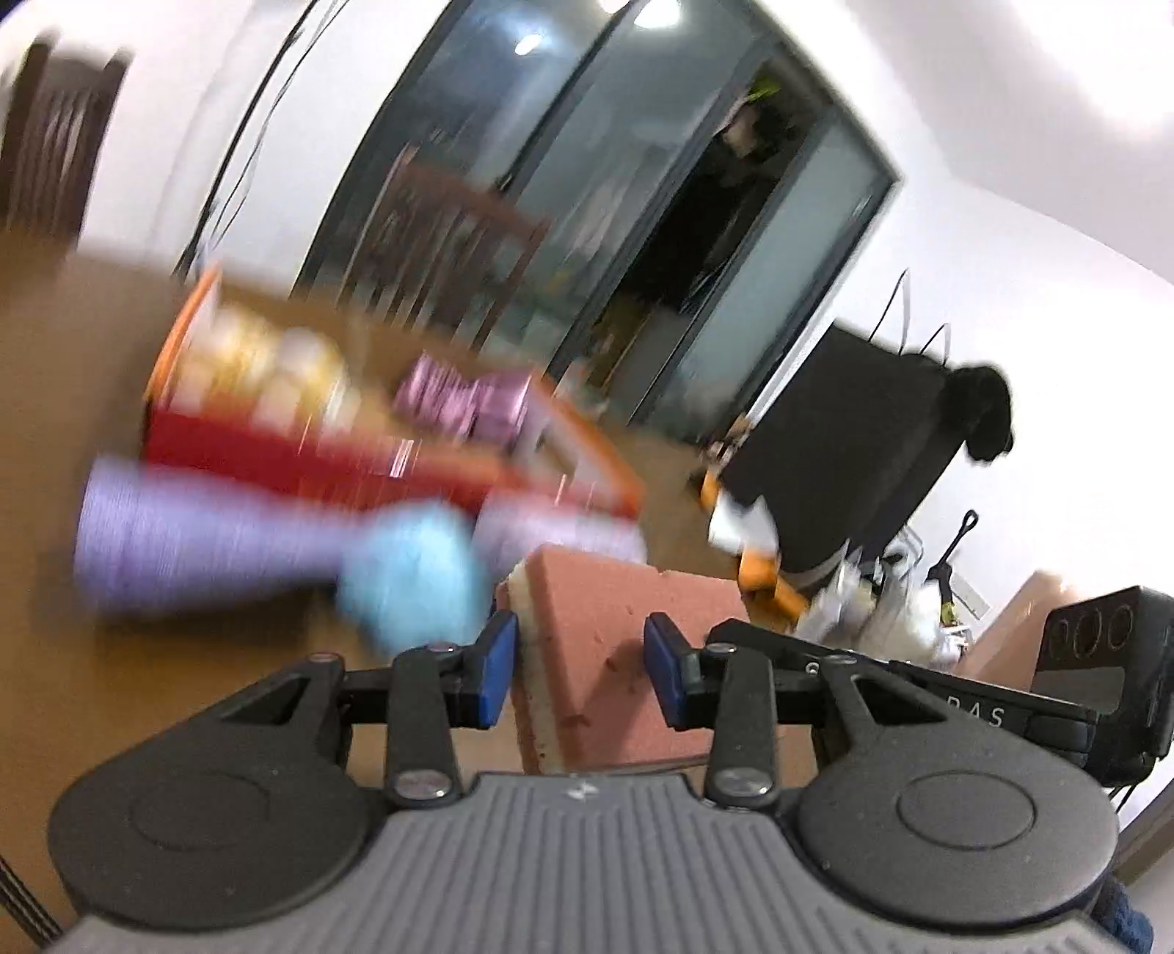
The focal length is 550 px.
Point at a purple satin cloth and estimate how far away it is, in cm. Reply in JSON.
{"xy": [486, 409], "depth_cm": 48.9}
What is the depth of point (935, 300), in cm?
241.9
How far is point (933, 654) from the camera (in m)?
0.499
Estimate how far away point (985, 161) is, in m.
1.998
